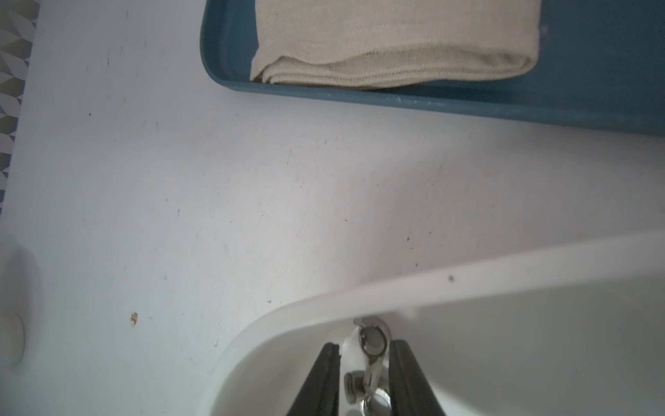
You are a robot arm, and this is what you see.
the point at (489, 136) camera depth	10.1 centimeters
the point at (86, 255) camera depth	21.8 centimeters
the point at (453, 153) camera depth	10.6 centimeters
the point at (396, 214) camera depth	11.4 centimeters
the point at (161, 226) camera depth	18.0 centimeters
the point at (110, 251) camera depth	20.3 centimeters
